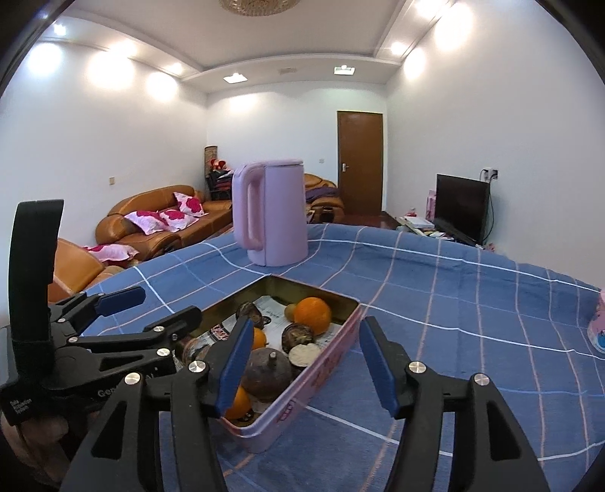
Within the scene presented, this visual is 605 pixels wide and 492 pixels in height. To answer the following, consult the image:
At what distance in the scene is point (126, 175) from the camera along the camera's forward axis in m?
2.071

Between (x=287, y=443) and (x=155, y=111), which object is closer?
(x=287, y=443)

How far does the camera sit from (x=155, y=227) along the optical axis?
190.4 centimetres

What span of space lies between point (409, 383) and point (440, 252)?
0.399 metres

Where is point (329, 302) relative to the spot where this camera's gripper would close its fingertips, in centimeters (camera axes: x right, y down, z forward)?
(3.0, 1.8, 16.3)

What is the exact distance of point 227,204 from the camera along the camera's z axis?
332.0 centimetres

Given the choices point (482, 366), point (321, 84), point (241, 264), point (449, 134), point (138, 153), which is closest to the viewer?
point (482, 366)

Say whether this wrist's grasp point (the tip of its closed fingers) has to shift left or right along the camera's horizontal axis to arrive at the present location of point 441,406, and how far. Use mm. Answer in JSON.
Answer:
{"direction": "right", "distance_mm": 43}

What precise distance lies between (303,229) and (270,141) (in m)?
4.077

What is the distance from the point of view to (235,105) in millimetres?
3645

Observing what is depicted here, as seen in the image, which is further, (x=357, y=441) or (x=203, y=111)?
(x=203, y=111)

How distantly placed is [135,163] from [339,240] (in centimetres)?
306.4

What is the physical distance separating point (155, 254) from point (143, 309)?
5.555 ft

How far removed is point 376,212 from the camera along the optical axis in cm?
430.3

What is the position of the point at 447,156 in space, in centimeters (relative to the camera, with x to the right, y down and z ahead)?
(141.3, -102.7, 181.1)

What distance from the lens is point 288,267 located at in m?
0.468

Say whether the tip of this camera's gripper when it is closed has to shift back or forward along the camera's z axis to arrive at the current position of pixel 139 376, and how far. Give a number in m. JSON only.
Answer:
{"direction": "back", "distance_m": 0.067}

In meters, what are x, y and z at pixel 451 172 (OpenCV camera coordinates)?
(1.412, -0.847, 1.795)

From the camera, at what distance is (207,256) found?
46.9 centimetres

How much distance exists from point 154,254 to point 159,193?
1.292 meters

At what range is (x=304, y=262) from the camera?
19.07 inches

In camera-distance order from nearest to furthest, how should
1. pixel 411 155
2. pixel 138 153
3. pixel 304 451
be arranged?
pixel 304 451 < pixel 138 153 < pixel 411 155

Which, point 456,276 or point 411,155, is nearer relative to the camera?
point 456,276

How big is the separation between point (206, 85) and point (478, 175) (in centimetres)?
454.8

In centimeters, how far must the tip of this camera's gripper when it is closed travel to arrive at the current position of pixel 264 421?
8.0

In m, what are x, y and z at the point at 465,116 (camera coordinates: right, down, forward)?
(1.383, -1.239, 1.346)

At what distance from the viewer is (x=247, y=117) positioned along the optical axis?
3739 mm
